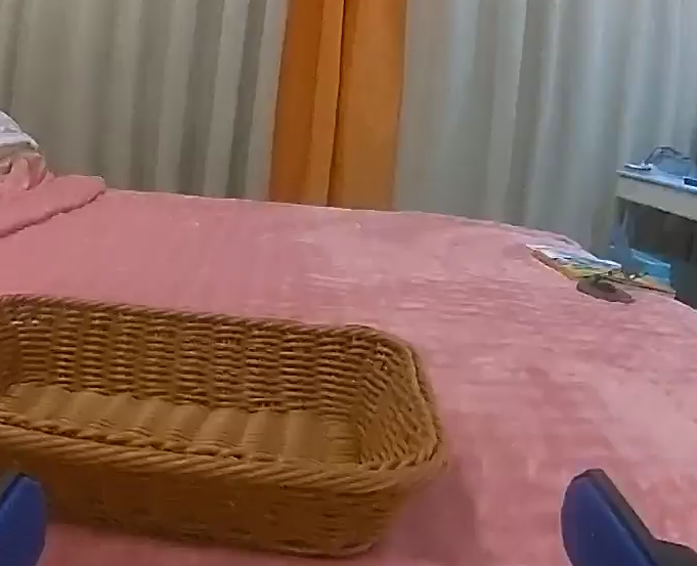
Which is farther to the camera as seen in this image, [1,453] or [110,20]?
[110,20]

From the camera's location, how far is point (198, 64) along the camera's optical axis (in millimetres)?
2009

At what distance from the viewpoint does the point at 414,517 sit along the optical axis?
31.4 centimetres

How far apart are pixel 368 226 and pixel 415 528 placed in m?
1.021

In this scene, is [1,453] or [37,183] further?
[37,183]

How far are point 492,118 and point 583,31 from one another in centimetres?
50.4

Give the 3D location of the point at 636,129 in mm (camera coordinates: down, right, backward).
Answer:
(-583, 1088, -2166)

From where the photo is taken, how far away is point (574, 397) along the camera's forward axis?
1.627 ft

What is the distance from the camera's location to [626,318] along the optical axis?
2.570 ft

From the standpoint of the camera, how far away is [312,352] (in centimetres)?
41.1

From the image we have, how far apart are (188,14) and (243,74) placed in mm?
283

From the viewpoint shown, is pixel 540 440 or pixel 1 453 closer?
pixel 1 453

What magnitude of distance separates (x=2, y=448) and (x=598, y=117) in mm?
2306

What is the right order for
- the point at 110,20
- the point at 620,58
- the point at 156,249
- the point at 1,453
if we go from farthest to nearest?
the point at 620,58 > the point at 110,20 > the point at 156,249 > the point at 1,453

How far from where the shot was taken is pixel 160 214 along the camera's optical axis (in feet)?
3.874

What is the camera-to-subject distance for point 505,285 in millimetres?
884

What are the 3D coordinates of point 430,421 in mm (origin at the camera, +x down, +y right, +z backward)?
(63, 38, -284)

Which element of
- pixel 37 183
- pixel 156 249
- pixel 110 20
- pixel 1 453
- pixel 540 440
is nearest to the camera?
pixel 1 453

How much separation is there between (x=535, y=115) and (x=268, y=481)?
2.151 metres

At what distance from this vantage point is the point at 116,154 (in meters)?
2.056

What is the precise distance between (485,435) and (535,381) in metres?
0.131

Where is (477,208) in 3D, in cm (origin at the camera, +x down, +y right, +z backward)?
(-26.6, 45.8, -220.7)

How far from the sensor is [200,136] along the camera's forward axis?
6.764 ft
